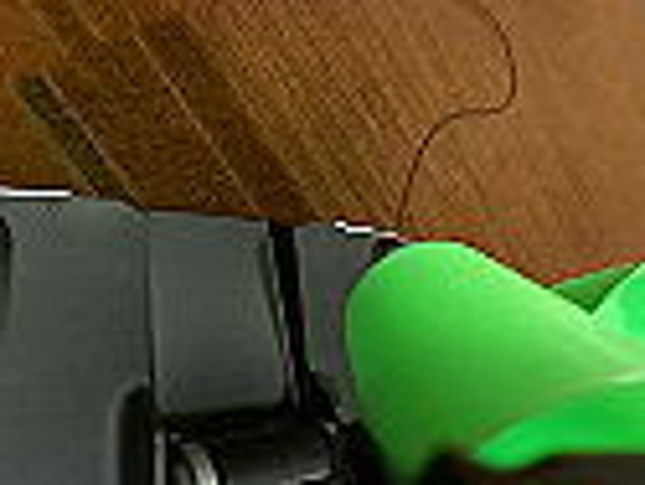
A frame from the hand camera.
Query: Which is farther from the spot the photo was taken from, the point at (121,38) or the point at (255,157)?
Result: the point at (255,157)
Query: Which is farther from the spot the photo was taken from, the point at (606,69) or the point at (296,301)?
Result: the point at (606,69)
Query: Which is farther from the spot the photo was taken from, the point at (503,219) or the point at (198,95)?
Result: the point at (503,219)
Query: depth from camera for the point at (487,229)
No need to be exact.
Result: 1343 mm
